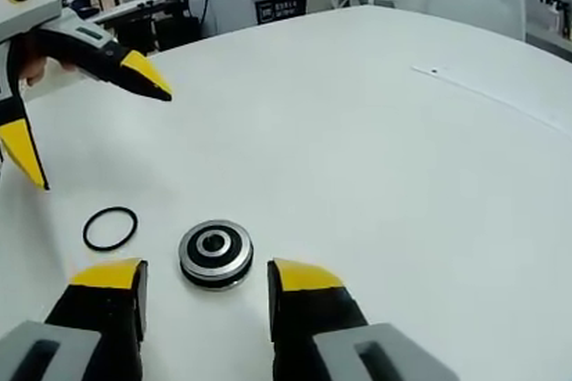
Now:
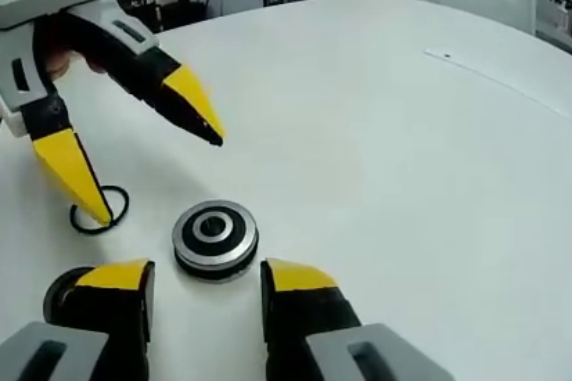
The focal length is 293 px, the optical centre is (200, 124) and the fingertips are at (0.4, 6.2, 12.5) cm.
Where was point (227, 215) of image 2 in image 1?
[226, 233]
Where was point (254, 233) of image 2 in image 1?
[249, 247]
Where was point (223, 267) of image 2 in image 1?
[223, 277]
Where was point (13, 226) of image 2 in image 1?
[28, 247]
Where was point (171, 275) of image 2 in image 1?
[177, 285]
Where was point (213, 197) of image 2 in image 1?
[213, 215]
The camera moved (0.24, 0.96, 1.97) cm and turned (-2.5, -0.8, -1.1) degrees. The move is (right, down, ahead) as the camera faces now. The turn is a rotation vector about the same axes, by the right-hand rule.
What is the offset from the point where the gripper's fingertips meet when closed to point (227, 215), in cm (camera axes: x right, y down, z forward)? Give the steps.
Match in image 1: (226, 233)
Lens distortion: small
Corrected for the turn = (226, 233) rotated by (2.5, 0.8, 1.1) degrees = (228, 219)
Shift in y = 219 - 215 = 4 px, too small to triangulate
Depth by eye: about 14.3 cm
Right of the camera: about 1.4 cm
Down from the camera: about 4.6 cm
From the fingertips = (right, down, depth) - fingertips = (1.4, 4.6, 14.3) - (0.4, 6.2, 12.5) = (1.0, -1.6, 1.8) cm
Would closing now pinch that exact spot? no
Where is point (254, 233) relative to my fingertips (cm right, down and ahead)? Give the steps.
Match in image 1: (249, 247)
Lens distortion: small
Corrected for the turn = (249, 247) rotated by (2.5, 0.8, 1.1) degrees = (250, 233)
Shift in x = 250 - 254 = -4 px, too small to triangulate
Depth by eye: about 13.2 cm
Right of the camera: about 2.6 cm
Down from the camera: about 5.2 cm
From the fingertips = (right, down, depth) - fingertips = (2.6, 5.2, 13.2) - (0.4, 6.2, 12.5) = (2.2, -1.0, 0.7) cm
Would closing now pinch that exact spot? maybe
